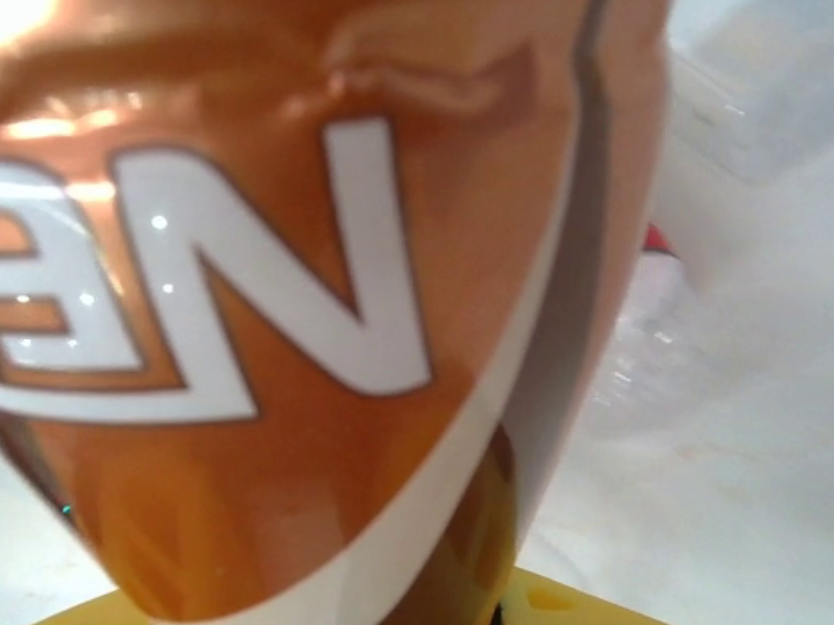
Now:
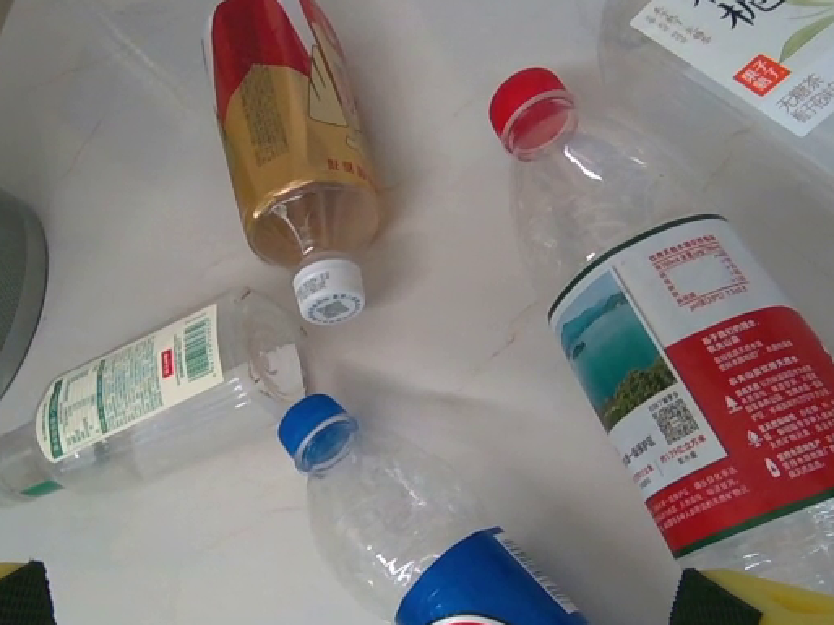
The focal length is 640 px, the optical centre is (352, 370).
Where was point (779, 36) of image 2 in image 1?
out of view
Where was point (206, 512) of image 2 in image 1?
hidden
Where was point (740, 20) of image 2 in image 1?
out of view
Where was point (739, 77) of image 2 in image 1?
out of view
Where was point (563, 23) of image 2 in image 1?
out of view
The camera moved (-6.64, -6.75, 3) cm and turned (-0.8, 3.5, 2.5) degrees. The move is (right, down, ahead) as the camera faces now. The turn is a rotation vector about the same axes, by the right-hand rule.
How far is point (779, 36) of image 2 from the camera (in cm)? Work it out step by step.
Same point in image 1: out of view, so can't triangulate
Depth by eye ≈ 20.7 cm
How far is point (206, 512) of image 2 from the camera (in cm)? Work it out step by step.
Same point in image 1: hidden, so can't triangulate
Depth by eye ≈ 32.3 cm
